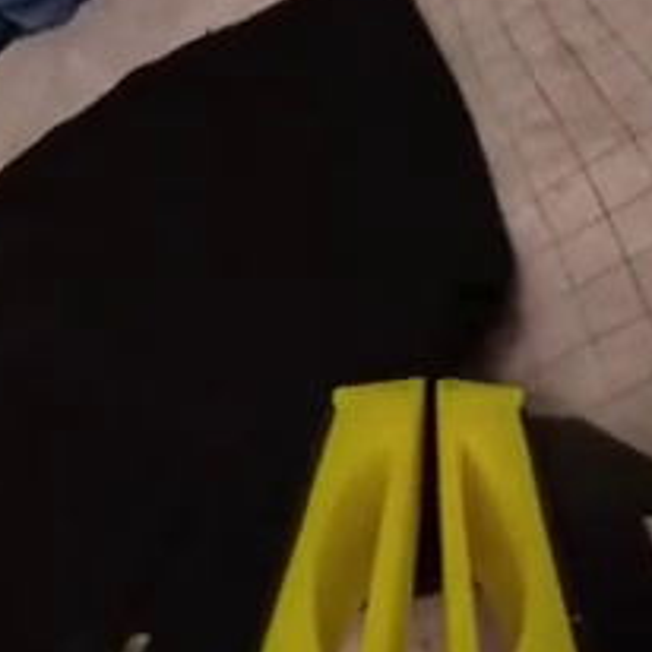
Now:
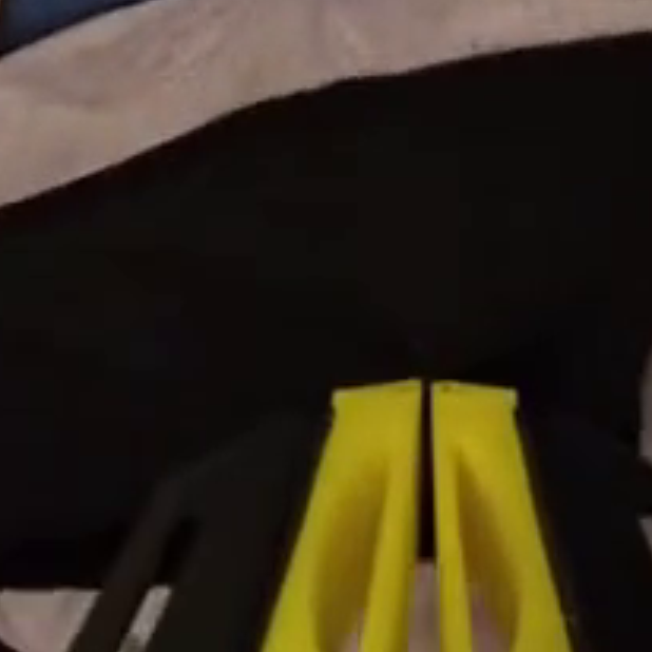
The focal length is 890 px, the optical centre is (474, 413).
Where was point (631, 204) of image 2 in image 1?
[379, 118]
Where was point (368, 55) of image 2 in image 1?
[108, 79]
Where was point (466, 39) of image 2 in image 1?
[197, 28]
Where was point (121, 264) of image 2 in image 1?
out of view
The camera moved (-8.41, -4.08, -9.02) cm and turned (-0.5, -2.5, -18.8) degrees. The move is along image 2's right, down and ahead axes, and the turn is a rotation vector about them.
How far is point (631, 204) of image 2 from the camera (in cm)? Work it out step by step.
Same point in image 1: (379, 118)
Lens distortion: too large to triangulate
Depth by eye ≈ 61.1 cm
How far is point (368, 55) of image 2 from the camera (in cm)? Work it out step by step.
Same point in image 1: (108, 79)
Lens distortion: too large to triangulate
Depth by eye ≈ 87.3 cm
